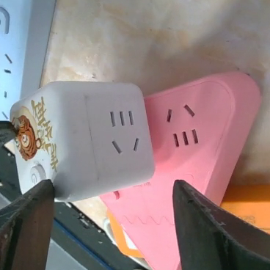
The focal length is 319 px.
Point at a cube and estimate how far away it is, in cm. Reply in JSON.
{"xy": [84, 138], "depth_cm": 14.6}
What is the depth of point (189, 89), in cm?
16.6
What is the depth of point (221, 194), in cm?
18.4
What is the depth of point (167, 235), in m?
0.201
